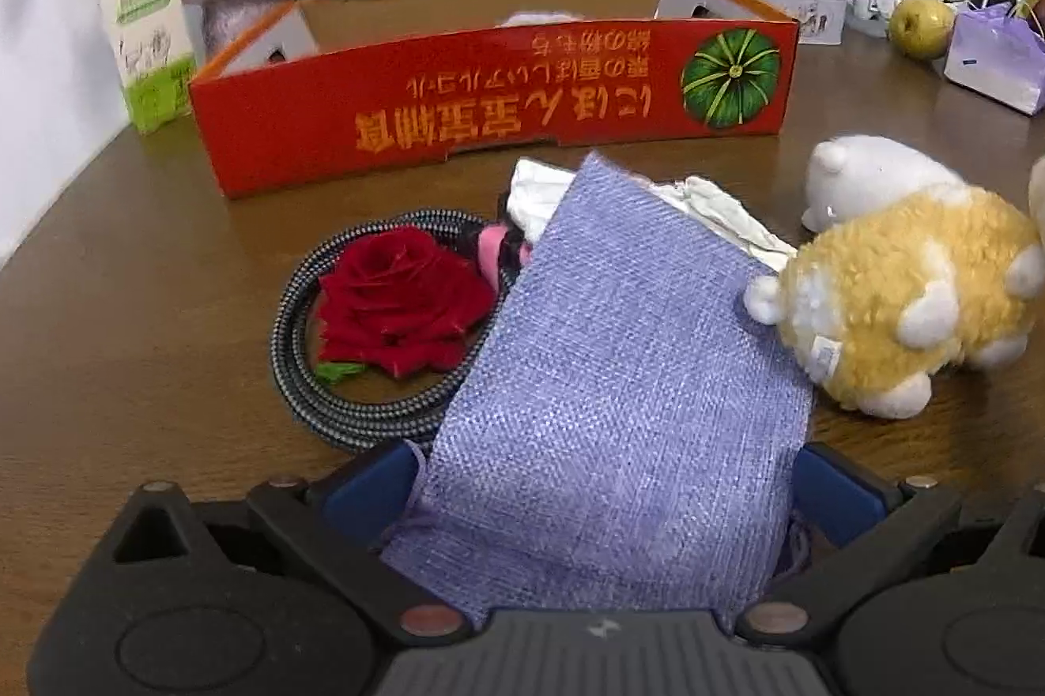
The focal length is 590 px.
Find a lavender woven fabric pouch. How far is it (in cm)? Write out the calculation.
Pixel: (615, 448)
Endpoints: (479, 358), (786, 522)
Size in the image = √((786 - 479)² + (522 - 358)²) = 348 px
True size ≈ 9.0 cm
Depth = focal length × true size / size in the image = 590 × 9.0 / 348 = 15.3 cm
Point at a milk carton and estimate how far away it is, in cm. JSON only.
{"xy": [154, 6], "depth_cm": 33.3}
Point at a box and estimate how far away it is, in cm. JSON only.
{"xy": [413, 73], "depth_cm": 25.8}
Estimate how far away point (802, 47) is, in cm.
49.5
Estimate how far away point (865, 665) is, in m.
0.05
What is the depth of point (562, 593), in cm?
12.4
